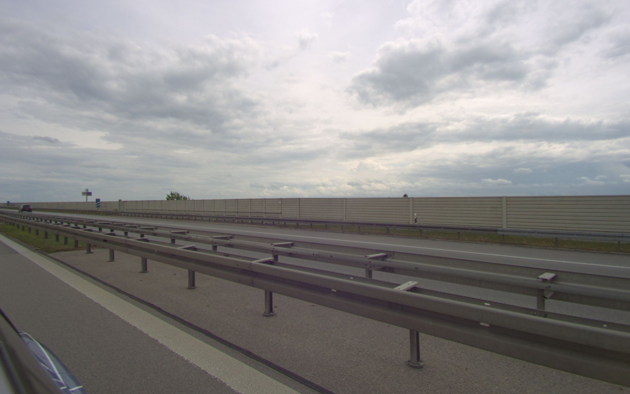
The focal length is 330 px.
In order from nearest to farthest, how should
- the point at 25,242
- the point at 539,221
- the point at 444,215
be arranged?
the point at 25,242, the point at 539,221, the point at 444,215

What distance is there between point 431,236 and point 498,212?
347 centimetres

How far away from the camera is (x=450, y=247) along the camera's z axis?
1366 cm

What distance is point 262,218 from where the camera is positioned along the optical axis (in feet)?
92.4

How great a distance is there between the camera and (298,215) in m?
25.4

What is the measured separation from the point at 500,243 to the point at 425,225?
4.55 m

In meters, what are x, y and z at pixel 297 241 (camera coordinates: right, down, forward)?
(-0.79, 1.92, 14.41)

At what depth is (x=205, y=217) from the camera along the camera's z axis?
31.6 meters

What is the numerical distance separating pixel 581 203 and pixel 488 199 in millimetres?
3768

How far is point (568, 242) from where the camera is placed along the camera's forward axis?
14.6m

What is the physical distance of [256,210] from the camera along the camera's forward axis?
2877 centimetres

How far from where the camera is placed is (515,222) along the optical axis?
54.2 feet

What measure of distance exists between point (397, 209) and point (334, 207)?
191 inches

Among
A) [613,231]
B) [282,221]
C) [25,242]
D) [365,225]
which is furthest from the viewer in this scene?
[282,221]

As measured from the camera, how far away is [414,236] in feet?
59.9

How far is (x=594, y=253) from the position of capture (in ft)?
41.9

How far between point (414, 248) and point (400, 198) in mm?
8245

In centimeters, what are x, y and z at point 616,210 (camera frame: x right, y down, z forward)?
(1274, 57, 1410)

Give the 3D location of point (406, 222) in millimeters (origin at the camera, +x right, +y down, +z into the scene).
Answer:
(5620, 1531, 20246)

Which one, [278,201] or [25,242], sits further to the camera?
[278,201]

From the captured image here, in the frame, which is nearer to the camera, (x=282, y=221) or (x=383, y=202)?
(x=383, y=202)

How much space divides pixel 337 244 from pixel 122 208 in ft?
157

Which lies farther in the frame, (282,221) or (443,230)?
(282,221)
